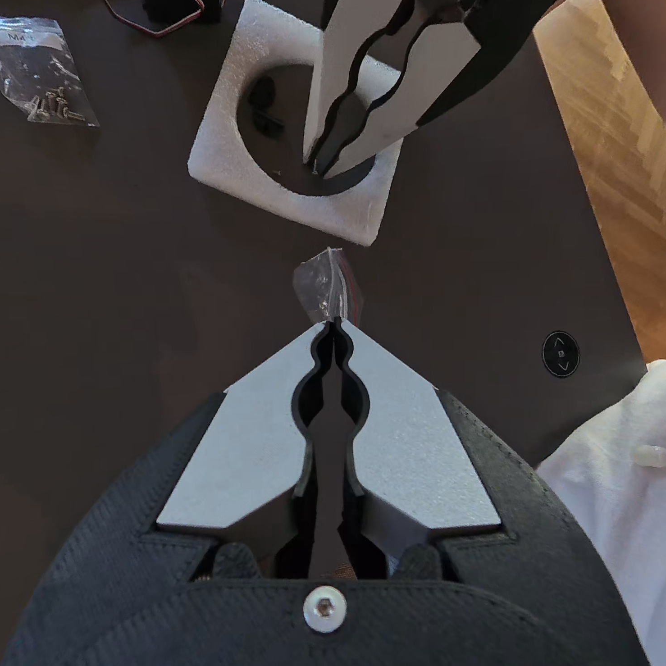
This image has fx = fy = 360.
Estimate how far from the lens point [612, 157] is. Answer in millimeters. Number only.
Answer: 1766
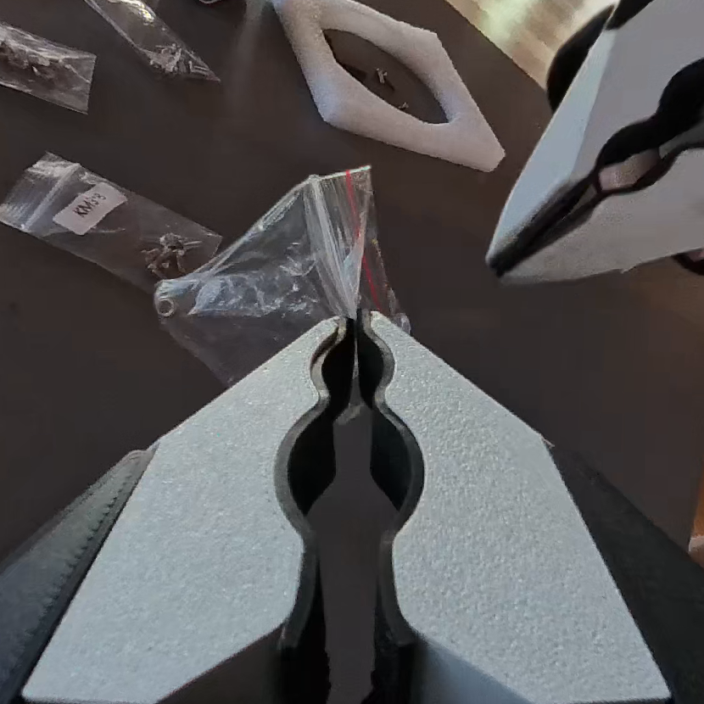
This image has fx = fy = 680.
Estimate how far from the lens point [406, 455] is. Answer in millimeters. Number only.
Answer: 97
